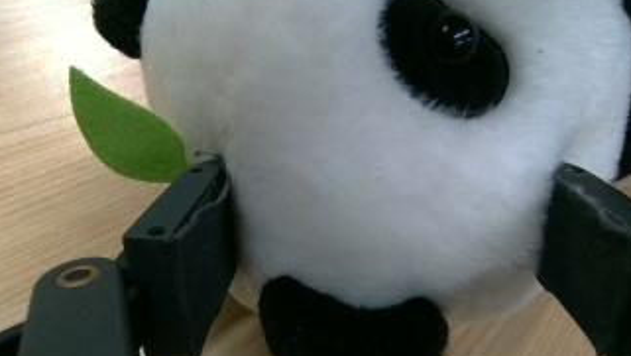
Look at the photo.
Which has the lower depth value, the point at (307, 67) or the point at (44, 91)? The point at (307, 67)
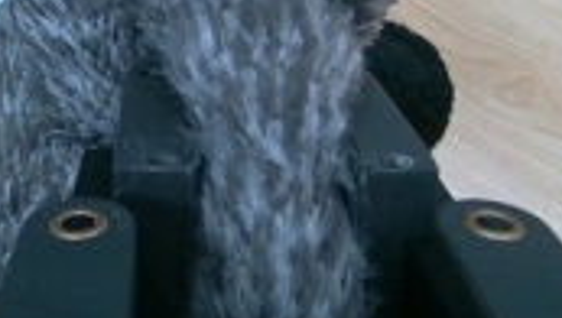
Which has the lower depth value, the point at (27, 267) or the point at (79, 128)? The point at (27, 267)
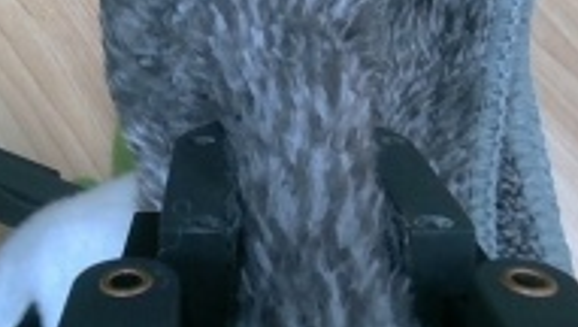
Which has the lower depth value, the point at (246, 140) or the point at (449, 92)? The point at (246, 140)
